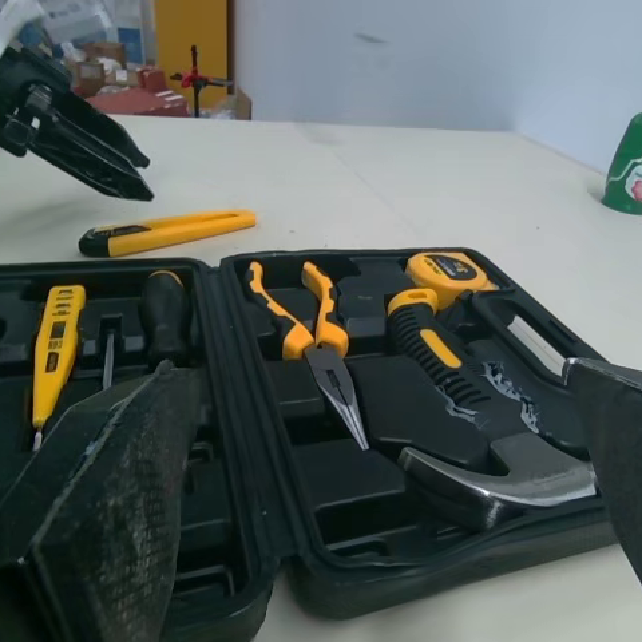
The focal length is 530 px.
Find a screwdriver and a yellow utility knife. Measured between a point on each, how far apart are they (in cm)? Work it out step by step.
Screwdriver: at (166, 317), depth ≈ 27.0 cm
Yellow utility knife: at (147, 234), depth ≈ 38.5 cm
Offset in the image plane ≈ 8.2 cm
Depth offset = 38.5 − 27.0 = 11.5 cm
Distance = √(offset in the image plane² + depth offset²) = √(8.2² + 11.5²) = 14.1 cm
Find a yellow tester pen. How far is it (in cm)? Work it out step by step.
Pixel: (55, 348)
Opposite edges: (35, 364), (70, 370)
Size in the image = √((70 − 35)² + (370 − 364)²) = 36 px
Physical size ≈ 1.6 cm
Depth = focal length × physical size ÷ size in the image = 530 × 1.6 ÷ 36 = 23.6 cm
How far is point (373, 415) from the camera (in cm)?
22.6
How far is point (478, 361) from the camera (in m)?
0.268
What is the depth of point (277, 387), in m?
0.236
